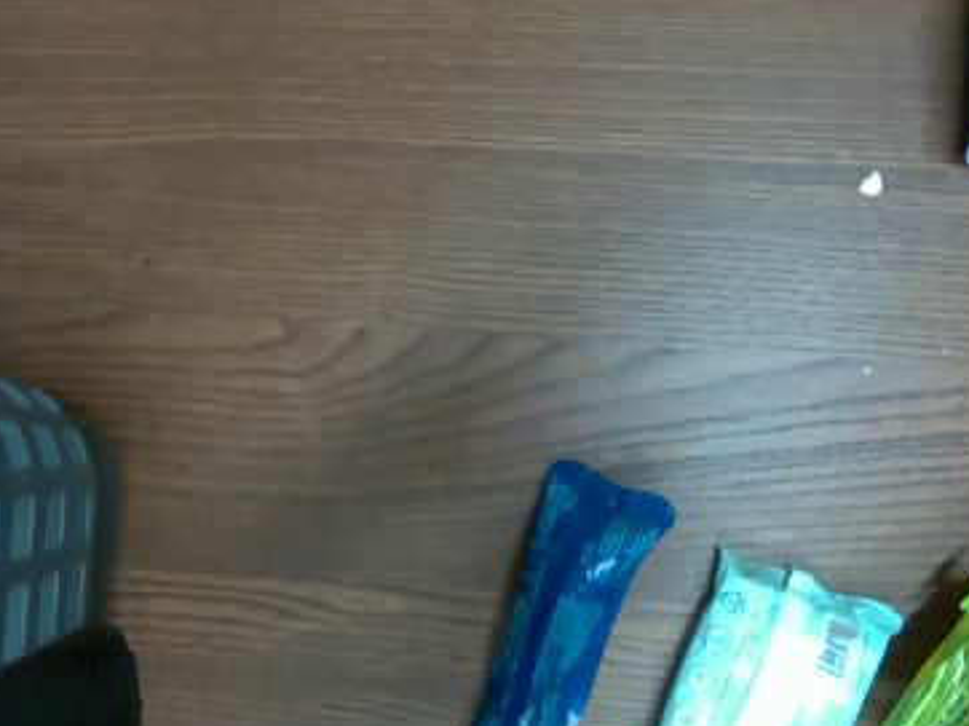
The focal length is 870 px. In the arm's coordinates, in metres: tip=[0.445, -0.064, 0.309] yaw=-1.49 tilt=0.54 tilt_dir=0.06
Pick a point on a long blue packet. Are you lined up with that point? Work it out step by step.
Long blue packet: at (606, 523)
Spot straight below the gripper: (570, 503)
Error right in the image: about 0.015 m
Error up in the image: about -0.008 m
Image right, in the arm's axes = (cos(yaw), sin(yaw)) = (cos(-1.49), sin(-1.49)) = (0.081, -0.997)
Image up, in the arm's axes = (-sin(yaw), cos(yaw)) = (0.997, 0.081)
Move = error right * image right + error up * image up = 0.015 * (0.081, -0.997) + (-0.008) * (0.997, 0.081) = (-0.007, -0.016) m
New position = tip + move = (0.445, -0.064) + (-0.007, -0.016) = (0.438, -0.080) m
Length of the move = sqrt((-0.007)^2 + (-0.016)^2) = 0.017 m
Lined up (within 0.02 m)? 0.017 < 0.02, so yes
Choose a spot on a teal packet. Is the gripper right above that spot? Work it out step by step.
Teal packet: at (788, 644)
Spot straight below the gripper: (570, 503)
Error right in the image: about 0.093 m
Error up in the image: about -0.060 m
Image right, in the arm's axes = (cos(yaw), sin(yaw)) = (cos(-1.49), sin(-1.49)) = (0.081, -0.997)
Image up, in the arm's axes = (-sin(yaw), cos(yaw)) = (0.997, 0.081)
Move = error right * image right + error up * image up = 0.093 * (0.081, -0.997) + (-0.060) * (0.997, 0.081) = (-0.052, -0.098) m
New position = tip + move = (0.445, -0.064) + (-0.052, -0.098) = (0.393, -0.162) m
Length of the move = sqrt((-0.052)^2 + (-0.098)^2) = 0.111 m
Lined up (within 0.02 m)? 0.111 >= 0.02, so no
